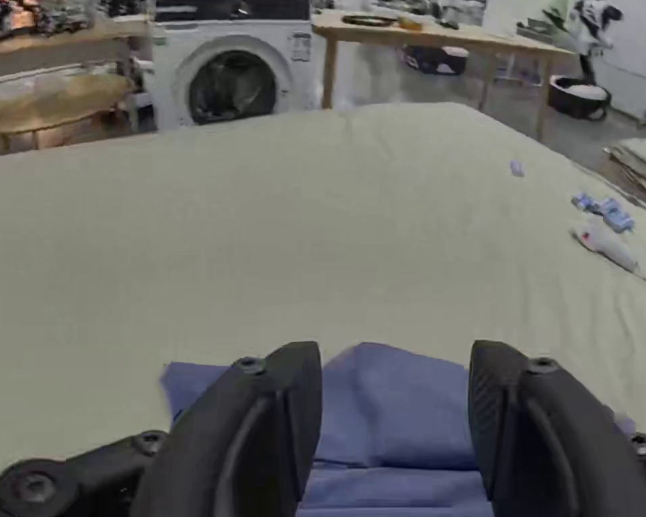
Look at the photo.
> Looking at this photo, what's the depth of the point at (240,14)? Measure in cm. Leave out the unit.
111.2
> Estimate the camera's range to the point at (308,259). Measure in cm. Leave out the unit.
52.2
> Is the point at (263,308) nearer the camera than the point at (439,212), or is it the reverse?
point at (263,308)
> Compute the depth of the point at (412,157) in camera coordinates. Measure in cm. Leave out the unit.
77.4
